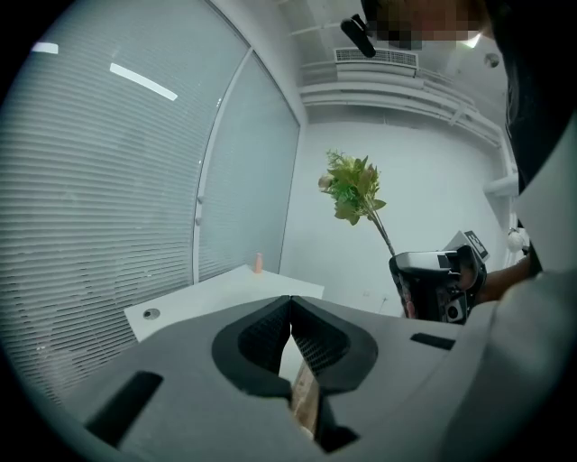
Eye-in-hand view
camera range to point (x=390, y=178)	1.34 m.
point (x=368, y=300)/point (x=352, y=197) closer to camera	Point (x=352, y=197).
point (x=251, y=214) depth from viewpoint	1.04 m.
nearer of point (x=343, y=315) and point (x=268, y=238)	Point (x=343, y=315).
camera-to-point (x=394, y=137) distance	1.29 m.
